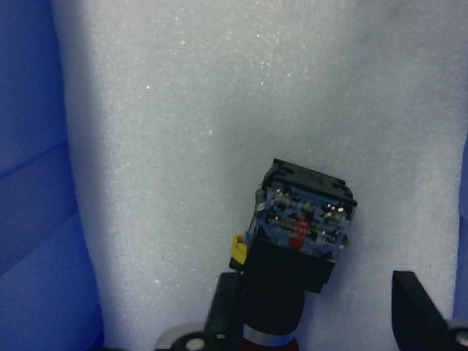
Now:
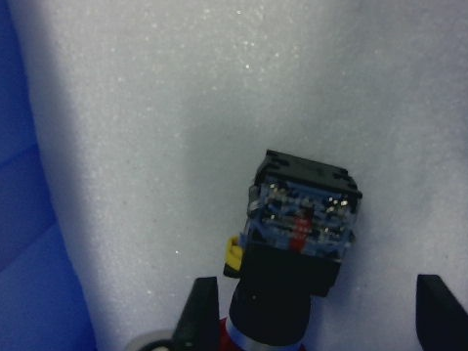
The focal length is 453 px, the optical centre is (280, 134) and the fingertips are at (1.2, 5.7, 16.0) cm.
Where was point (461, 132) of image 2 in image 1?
[448, 154]
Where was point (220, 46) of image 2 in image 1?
[239, 64]
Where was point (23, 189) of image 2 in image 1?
[52, 180]
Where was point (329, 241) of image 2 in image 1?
[325, 243]
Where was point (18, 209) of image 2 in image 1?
[45, 199]
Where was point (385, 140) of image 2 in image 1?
[380, 156]
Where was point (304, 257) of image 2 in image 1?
[302, 255]
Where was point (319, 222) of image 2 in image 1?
[317, 225]
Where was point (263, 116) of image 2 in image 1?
[273, 128]
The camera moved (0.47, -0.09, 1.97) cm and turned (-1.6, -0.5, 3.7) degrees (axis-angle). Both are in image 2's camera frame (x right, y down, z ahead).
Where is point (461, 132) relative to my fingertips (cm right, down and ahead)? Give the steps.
In image 1: (448, 154)
Lens distortion: small
Without the rotation = (448, 154) rotated by (1.6, 0.5, -3.7) degrees = (453, 130)
Parallax in x = 453 - 461 = -8 px, too small to triangulate
Depth ≈ 17.0 cm
Right of the camera = (x - centre x) × depth / focal length = (461 - 280) × 17.0 / 453 = 6.8 cm
Down from the camera = (y - centre y) × depth / focal length = (132 - 134) × 17.0 / 453 = -0.1 cm
From the fingertips = (right, down, depth) - fingertips = (6.8, -0.1, 17.0) - (1.2, 5.7, 16.0) = (5.6, -5.8, 1.0) cm
Between the fingers? no
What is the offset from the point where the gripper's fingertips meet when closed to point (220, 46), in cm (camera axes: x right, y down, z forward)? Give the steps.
In image 1: (239, 64)
Lens distortion: small
Without the rotation = (239, 64) rotated by (1.6, 0.5, -3.7) degrees = (238, 54)
Parallax in x = 238 - 220 = 18 px
Pixels from centre = 238 - 280 = -42 px
Depth = (focal length × move right - pixels from centre × move ahead) / parallax = (453 × 0.47 - (-42) × 1.97) / 18 = (212.91 - (-82.74)) / 18 = 295.65 / 18 = 16.4 cm
Right of the camera = (x - centre x) × depth / focal length = (220 - 280) × 16.4 / 453 = -2.2 cm
Down from the camera = (y - centre y) × depth / focal length = (46 - 134) × 16.4 / 453 = -3.2 cm
From the fingertips = (right, down, depth) - fingertips = (-2.2, -3.2, 16.4) - (1.2, 5.7, 16.0) = (-3.4, -8.9, 0.4) cm
Between the fingers? no
